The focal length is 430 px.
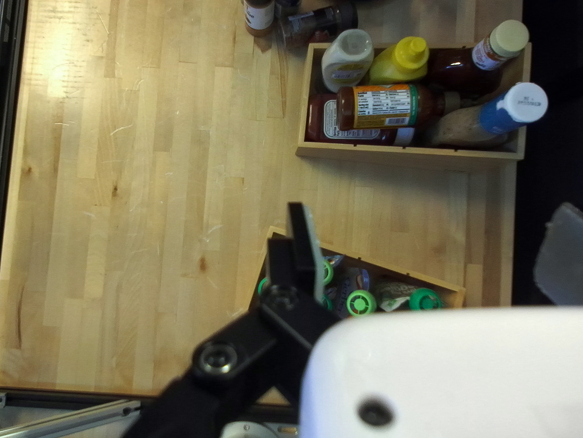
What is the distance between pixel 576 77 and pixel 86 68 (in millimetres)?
823

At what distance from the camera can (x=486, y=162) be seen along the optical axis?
0.582m

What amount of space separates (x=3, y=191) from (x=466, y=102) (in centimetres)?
66.6

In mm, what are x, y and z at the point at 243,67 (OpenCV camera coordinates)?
(-74, -233, 645)

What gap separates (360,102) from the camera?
0.534 meters

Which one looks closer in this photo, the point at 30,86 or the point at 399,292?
the point at 399,292

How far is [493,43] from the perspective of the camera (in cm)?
45.4

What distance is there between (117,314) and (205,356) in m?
0.576

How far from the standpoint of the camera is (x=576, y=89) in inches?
30.95

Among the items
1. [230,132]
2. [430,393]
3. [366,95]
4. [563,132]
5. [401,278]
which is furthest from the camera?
[563,132]

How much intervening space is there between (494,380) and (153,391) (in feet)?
2.068

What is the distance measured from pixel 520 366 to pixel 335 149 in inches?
20.42

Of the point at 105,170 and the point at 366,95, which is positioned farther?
the point at 105,170

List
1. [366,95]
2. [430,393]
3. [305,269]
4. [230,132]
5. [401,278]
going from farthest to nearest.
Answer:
[230,132] → [401,278] → [366,95] → [305,269] → [430,393]

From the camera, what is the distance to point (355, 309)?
1.603ft

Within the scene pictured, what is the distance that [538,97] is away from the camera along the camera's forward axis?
1.464 ft

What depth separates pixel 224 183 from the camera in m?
0.635

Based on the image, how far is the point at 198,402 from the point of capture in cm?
9.3

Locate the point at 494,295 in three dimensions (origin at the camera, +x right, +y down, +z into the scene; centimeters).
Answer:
(29.8, 11.3, 65.8)

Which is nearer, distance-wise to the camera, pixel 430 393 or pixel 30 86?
pixel 430 393

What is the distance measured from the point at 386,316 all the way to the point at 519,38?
460mm

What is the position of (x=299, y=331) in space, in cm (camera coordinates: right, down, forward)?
(0.2, 2.7, 10.4)

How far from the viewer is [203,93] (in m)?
0.638
